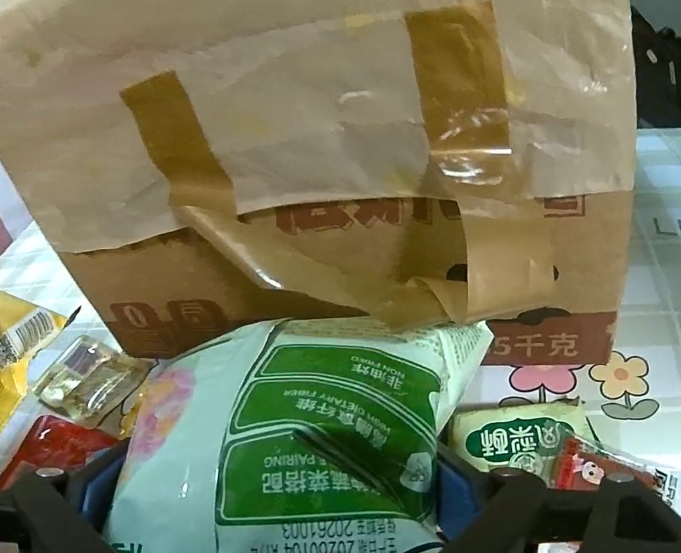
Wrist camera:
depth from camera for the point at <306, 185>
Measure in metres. Roughly 0.196 metres.
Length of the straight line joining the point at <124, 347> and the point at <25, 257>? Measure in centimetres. Approximately 30.8 centimetres.
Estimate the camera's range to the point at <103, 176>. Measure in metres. About 0.213 metres.
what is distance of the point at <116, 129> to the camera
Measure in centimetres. About 19.4 centimetres from the camera.
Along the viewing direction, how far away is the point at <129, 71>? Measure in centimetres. 17.5 centimetres.
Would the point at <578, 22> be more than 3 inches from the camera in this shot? yes
